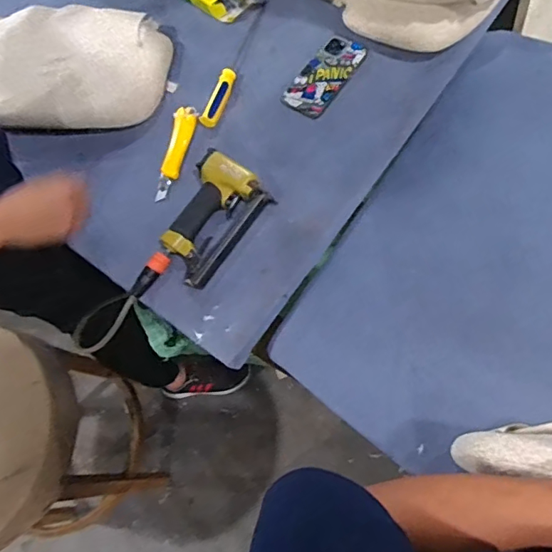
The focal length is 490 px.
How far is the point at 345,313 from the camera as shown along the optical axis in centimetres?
73.0

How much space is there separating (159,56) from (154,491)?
1.28m

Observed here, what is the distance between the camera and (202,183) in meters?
0.81

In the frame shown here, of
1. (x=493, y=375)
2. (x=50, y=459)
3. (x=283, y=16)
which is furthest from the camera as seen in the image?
(x=50, y=459)

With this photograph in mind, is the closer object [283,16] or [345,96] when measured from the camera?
[345,96]

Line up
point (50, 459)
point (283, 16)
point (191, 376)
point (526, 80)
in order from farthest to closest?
point (191, 376), point (50, 459), point (283, 16), point (526, 80)

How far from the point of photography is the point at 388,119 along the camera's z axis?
809 millimetres

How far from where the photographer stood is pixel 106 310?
99.6 cm

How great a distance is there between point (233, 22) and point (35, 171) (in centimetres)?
45.4

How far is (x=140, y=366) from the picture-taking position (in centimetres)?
134.9

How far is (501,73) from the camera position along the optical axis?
0.81 metres

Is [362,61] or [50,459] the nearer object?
[362,61]

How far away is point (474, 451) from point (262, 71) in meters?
0.72

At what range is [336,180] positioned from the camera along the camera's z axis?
0.80 meters

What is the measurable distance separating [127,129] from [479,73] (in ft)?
2.08

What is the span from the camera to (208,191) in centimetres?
80.4

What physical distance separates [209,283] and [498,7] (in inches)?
26.88

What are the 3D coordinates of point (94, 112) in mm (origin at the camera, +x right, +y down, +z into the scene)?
(-303, -282, 888)

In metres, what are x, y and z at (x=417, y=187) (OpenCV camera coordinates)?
(0.236, -0.146, 0.777)

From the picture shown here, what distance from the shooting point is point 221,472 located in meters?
1.57

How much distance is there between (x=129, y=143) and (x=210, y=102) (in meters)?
0.16

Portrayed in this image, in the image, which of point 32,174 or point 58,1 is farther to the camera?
point 58,1

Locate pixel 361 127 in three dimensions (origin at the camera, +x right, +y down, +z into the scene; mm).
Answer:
(149, -252, 808)
